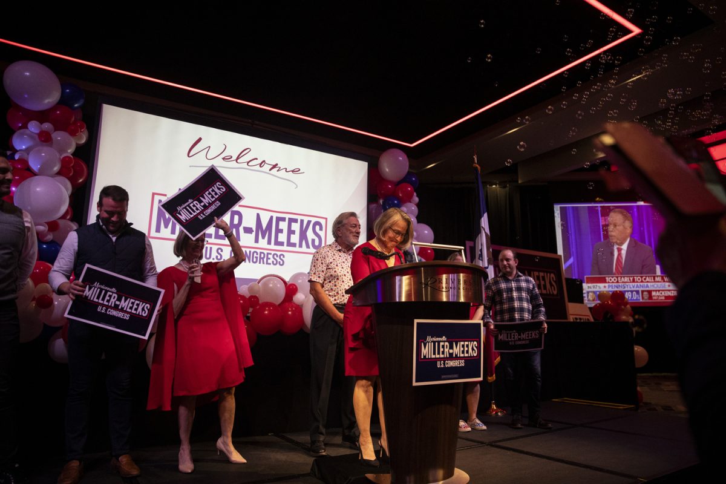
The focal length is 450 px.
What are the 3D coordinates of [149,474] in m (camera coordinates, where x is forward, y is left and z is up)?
(2.59, 1.23, -1.34)

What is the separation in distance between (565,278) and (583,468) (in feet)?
17.6

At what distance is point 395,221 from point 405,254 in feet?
0.95

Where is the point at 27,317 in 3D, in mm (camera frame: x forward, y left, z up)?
(2902, 2161, -485)

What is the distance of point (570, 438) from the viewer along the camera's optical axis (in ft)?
11.6

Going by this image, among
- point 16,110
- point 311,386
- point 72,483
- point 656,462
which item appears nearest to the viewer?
point 72,483

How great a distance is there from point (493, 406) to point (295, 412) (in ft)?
7.10

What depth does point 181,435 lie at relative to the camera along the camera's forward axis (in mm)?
2682

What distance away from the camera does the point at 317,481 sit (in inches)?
97.0

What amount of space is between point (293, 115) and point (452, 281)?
17.2 feet

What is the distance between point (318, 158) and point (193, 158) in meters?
1.58

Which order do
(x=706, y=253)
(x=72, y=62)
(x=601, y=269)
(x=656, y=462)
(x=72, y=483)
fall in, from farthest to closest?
(x=601, y=269)
(x=72, y=62)
(x=656, y=462)
(x=72, y=483)
(x=706, y=253)

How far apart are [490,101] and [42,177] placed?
17.9 ft

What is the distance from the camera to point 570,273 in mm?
9727

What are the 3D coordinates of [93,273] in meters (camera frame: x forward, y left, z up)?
(2.49, 1.49, -0.17)

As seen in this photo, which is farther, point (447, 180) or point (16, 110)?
point (447, 180)

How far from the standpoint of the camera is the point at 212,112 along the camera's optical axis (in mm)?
6363

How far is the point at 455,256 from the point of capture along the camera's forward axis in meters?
4.13

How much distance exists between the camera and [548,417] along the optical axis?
14.9ft

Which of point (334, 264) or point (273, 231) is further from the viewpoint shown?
point (273, 231)

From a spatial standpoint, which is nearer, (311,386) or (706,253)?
(706,253)

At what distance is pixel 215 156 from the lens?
17.4 feet

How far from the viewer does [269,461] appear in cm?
288
